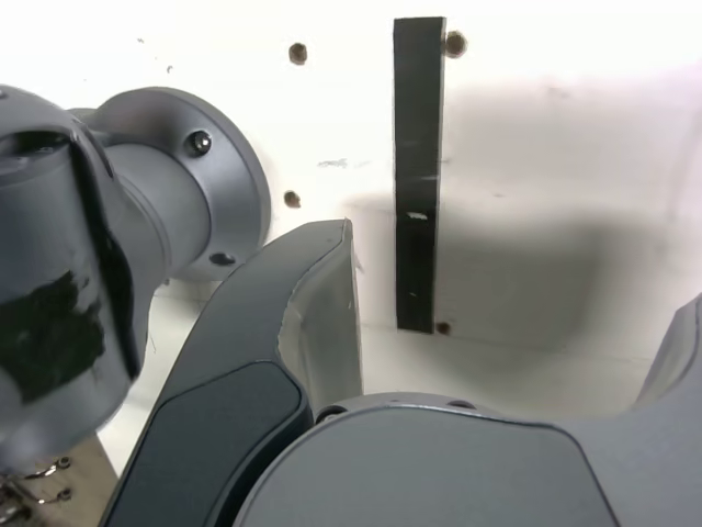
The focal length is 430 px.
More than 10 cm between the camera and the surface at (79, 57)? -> Yes
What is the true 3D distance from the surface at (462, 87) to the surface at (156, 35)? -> 13.9 cm
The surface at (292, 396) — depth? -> 6.8 cm
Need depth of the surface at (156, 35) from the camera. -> 19.3 cm
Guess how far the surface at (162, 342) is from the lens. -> 30.1 cm
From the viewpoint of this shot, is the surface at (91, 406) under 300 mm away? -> Yes
